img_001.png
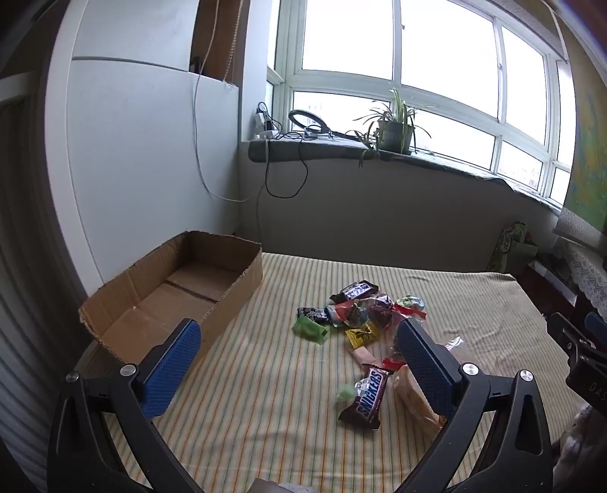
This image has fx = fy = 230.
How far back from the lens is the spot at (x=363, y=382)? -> 20.5 cm
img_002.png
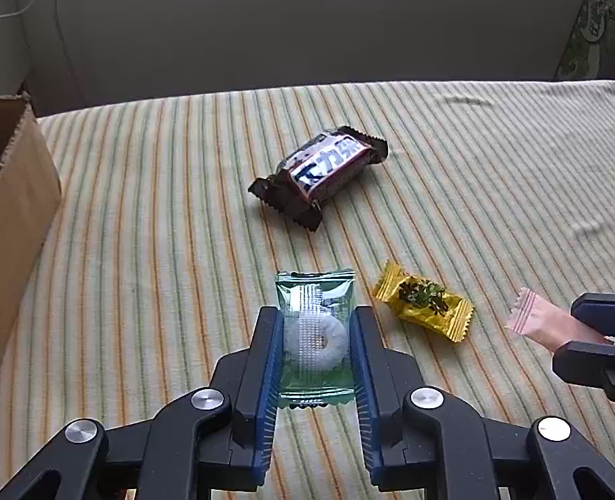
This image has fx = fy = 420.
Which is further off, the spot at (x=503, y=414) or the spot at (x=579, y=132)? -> The spot at (x=579, y=132)
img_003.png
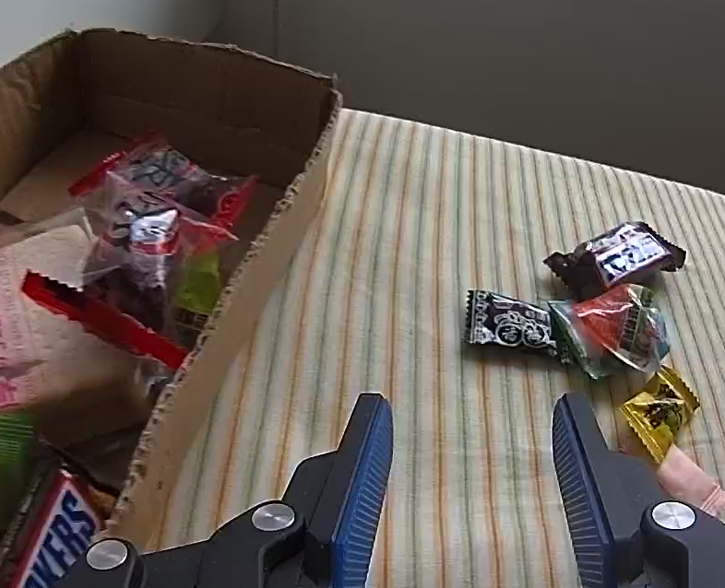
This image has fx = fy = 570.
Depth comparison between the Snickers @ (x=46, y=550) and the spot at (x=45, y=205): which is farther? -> The spot at (x=45, y=205)
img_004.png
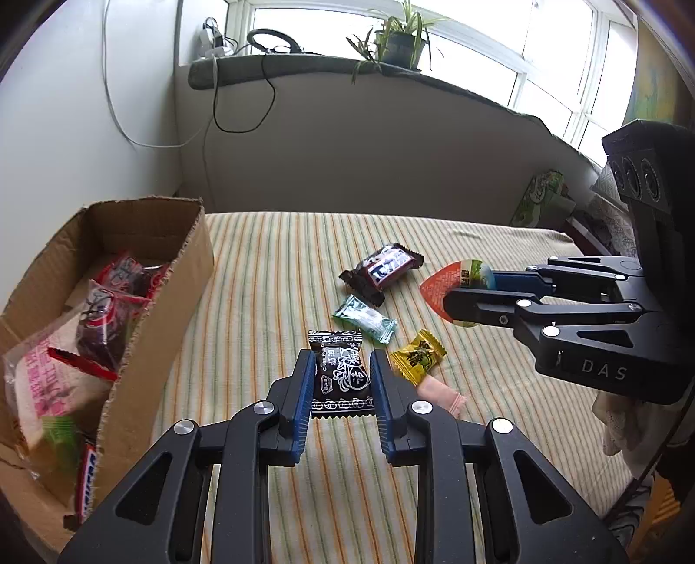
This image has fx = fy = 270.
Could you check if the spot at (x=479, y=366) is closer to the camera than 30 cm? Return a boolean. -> True
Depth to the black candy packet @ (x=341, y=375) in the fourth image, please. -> 11.4 cm
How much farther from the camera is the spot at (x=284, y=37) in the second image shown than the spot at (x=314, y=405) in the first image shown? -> 41.2 cm
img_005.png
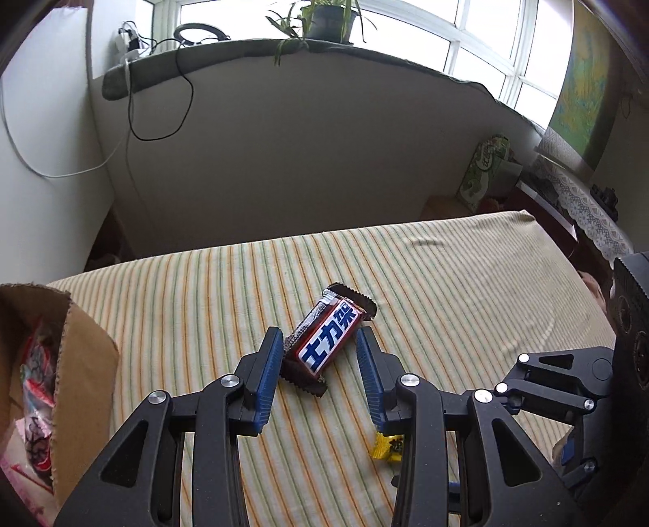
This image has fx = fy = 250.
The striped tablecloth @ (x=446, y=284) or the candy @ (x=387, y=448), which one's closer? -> The candy
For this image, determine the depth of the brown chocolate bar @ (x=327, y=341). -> 14.2 cm
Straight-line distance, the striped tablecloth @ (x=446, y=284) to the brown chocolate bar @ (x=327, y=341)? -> 13.2 cm
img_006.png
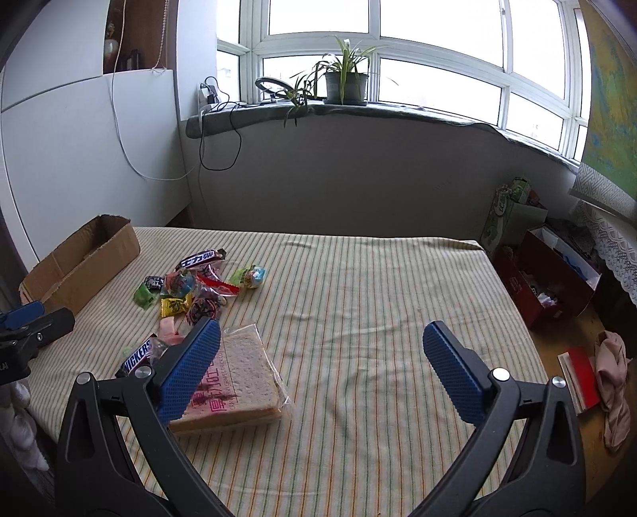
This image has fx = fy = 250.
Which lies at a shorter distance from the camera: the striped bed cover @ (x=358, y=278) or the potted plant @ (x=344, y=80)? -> The striped bed cover
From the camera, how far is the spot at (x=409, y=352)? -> 22.0 cm
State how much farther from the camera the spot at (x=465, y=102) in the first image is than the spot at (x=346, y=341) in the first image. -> 77.3 cm
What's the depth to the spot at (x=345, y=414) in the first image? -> 18.5 cm
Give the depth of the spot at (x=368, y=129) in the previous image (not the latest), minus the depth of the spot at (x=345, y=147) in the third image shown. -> 22.7 cm
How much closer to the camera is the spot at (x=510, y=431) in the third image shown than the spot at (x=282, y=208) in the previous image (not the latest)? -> 43.0 cm
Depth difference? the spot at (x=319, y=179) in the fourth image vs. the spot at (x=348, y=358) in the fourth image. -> 51.5 cm
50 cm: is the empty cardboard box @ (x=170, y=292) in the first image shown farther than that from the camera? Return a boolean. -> False
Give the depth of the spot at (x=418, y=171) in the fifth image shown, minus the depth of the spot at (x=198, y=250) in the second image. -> 48.7 cm
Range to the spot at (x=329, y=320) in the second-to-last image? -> 15.2 cm
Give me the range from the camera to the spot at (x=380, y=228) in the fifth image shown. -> 24.5 cm
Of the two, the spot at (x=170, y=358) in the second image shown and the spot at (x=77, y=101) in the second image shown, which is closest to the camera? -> The spot at (x=170, y=358) in the second image shown
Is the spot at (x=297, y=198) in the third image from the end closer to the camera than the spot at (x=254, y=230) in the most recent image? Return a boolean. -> True
